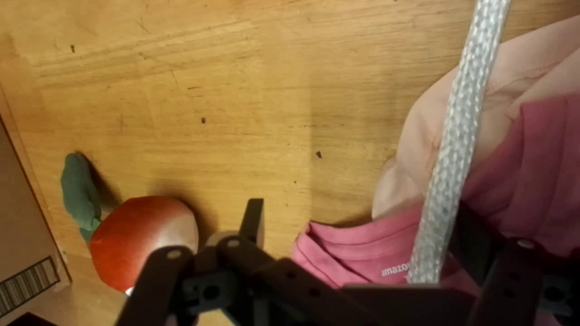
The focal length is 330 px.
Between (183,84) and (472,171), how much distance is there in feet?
0.640

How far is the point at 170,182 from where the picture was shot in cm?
28.5

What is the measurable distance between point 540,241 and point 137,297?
0.461 feet

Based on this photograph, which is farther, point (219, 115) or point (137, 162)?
point (137, 162)

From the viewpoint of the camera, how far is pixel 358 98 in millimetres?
189

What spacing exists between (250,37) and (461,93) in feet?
0.413

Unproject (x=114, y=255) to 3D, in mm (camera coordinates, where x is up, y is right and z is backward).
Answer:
(-63, -122, -230)

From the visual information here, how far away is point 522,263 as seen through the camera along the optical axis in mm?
100

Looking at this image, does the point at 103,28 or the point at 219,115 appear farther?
the point at 103,28

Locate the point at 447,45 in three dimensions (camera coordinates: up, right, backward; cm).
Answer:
(5.8, 7.5, -16.1)

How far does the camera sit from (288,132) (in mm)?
217

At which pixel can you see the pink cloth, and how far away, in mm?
(363, 248), 197 mm

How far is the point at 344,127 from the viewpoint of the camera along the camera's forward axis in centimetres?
19.8

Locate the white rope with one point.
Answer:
[460, 138]

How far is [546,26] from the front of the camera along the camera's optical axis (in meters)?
0.140

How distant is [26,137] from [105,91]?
0.161m

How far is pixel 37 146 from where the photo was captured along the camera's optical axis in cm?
36.3

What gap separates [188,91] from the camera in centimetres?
24.3

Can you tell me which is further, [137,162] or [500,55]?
[137,162]
